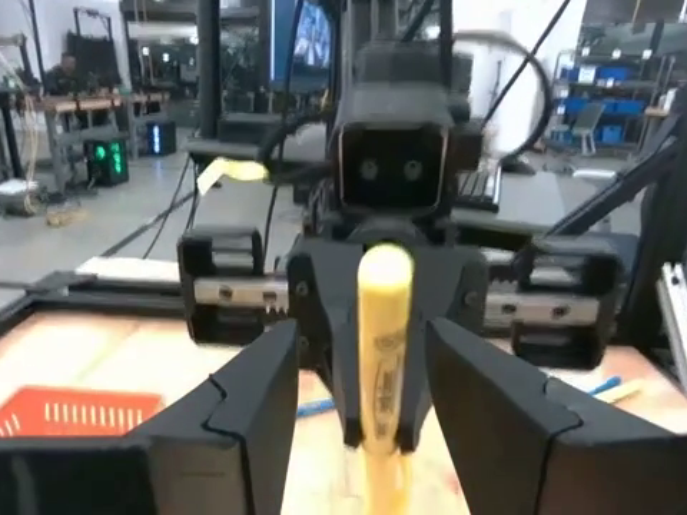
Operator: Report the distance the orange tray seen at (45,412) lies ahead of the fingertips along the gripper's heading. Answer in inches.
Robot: Around 7.3 inches
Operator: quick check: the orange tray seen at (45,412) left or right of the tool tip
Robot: Left
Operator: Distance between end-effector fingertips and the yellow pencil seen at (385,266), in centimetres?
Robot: Around 2.7 centimetres
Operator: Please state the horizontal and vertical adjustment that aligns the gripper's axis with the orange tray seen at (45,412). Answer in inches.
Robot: Left by 8.6 inches, down by 6.6 inches
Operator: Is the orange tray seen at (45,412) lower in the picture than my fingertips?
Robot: Yes
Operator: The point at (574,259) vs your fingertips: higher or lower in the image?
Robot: Higher
